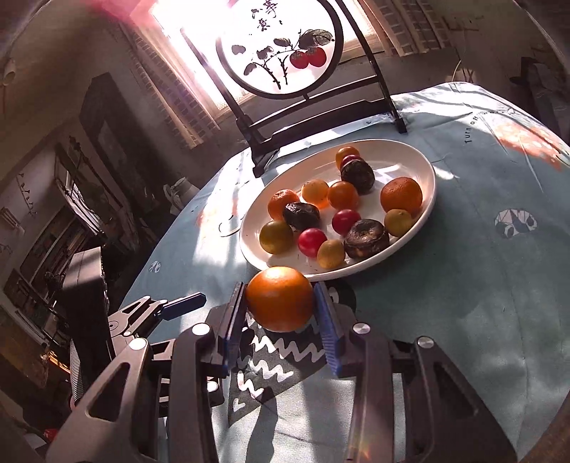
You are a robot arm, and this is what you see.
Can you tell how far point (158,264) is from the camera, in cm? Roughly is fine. 44 cm
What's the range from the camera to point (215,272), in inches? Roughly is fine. 12 in
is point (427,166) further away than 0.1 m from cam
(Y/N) Y
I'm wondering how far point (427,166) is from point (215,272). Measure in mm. 319 mm
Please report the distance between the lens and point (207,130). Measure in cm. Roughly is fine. 113 cm
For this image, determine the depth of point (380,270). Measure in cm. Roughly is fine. 19 cm
